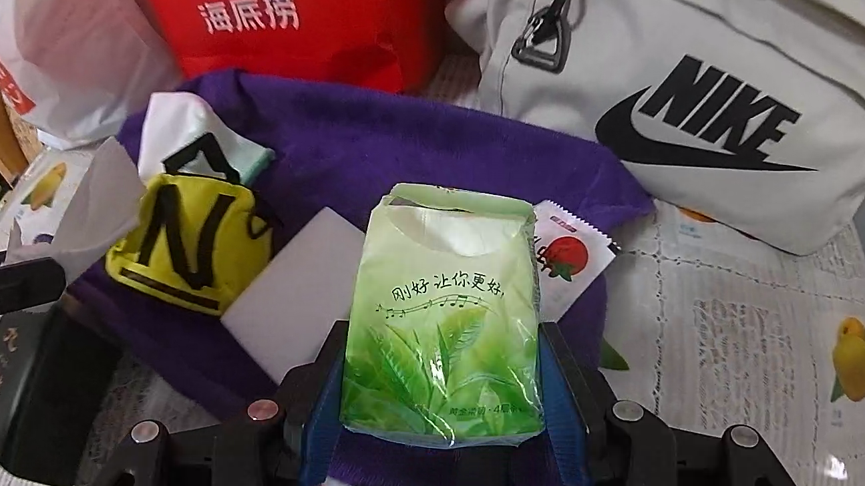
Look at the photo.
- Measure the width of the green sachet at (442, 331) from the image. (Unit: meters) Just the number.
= 0.053
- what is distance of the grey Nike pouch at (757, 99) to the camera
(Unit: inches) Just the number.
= 6.6
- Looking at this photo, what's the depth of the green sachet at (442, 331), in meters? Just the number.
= 0.109
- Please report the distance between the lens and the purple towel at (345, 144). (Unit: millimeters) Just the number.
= 274
